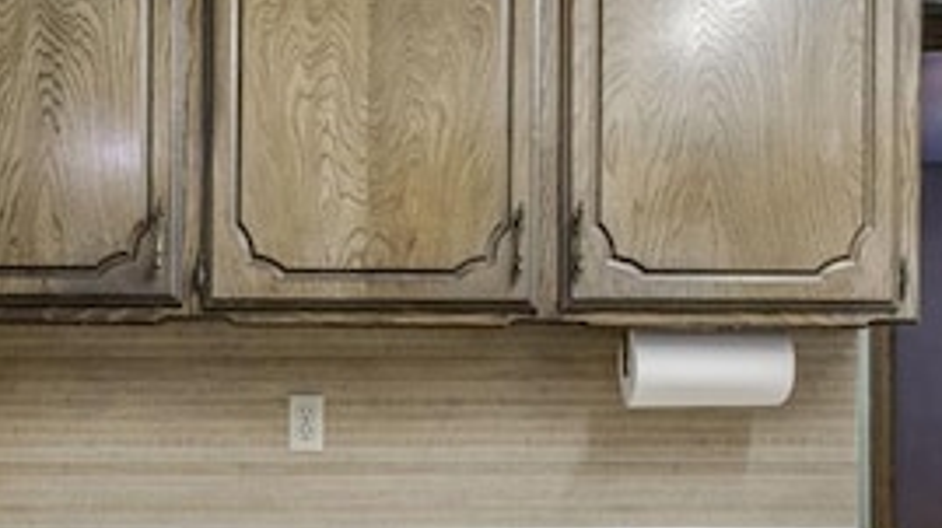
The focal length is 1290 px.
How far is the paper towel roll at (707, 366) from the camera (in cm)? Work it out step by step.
Endpoints: (620, 370), (795, 370)
Actual size ≈ 28.6 cm
Apparent size = 795 - 620 = 175 px
Distance = focal length * actual size / apparent size = 1290 * 28.6 / 175 = 210.8 cm
